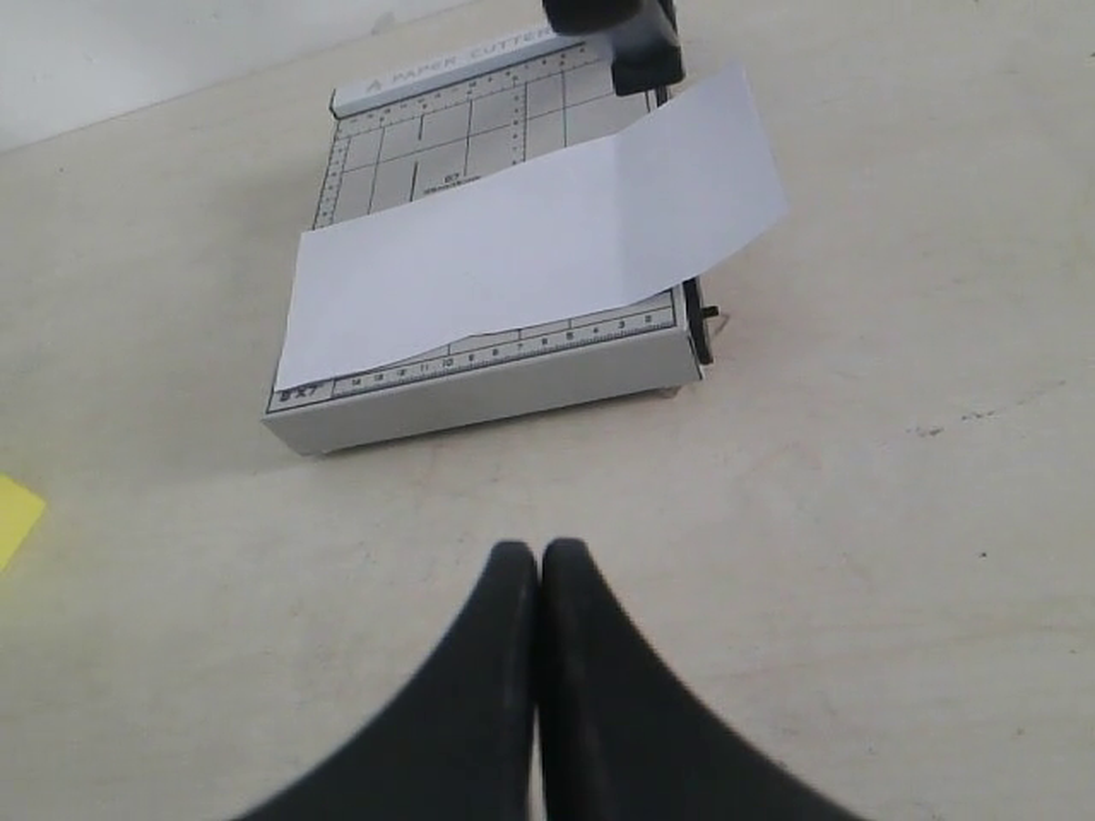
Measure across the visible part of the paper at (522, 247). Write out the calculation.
Real span ≈ 21.4 cm
Opposite edges: (286, 341), (768, 150)
Span in the image = √((768 − 286)² + (341 − 150)²) = 518 px
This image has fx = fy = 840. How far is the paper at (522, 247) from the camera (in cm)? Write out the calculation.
Distance = focal length × real span ÷ span in the image = 840 × 21.4 ÷ 518 = 34.7 cm
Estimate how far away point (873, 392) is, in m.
0.304
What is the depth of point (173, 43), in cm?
61.9
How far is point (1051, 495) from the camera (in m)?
0.263
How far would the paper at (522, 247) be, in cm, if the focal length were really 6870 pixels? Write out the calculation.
Distance = focal length × real span ÷ span in the image = 6870 × 21.4 ÷ 518 = 283.8 cm
